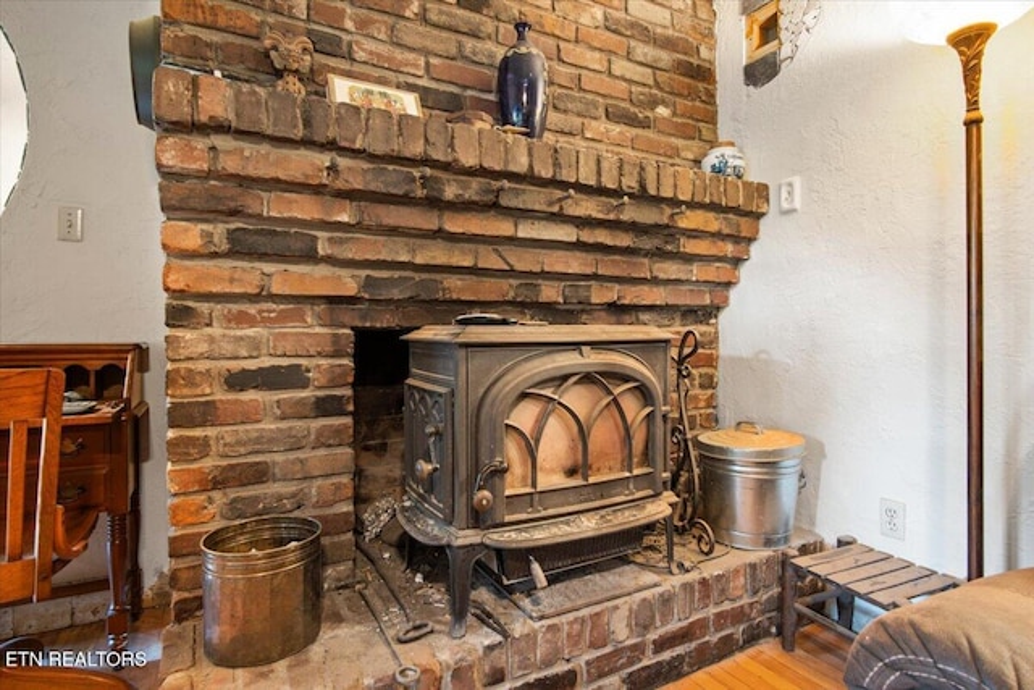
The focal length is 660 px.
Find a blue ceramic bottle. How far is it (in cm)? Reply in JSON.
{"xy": [524, 86], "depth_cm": 189.5}
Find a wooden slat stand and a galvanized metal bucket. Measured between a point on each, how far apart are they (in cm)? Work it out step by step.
Wooden slat stand: pixel (852, 585), depth ≈ 167.1 cm
Galvanized metal bucket: pixel (260, 590), depth ≈ 139.1 cm
Offset across the image ≈ 139.9 cm
Depth offset = 167.1 - 139.1 = 28.0 cm
Distance = √(offset across the image² + depth offset²) = √(139.9² + 28.0²) = 142.7 cm
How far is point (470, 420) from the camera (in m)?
1.51
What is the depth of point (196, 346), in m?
1.54
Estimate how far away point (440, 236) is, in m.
1.79
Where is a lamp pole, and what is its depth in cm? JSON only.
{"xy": [973, 120], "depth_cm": 160.3}
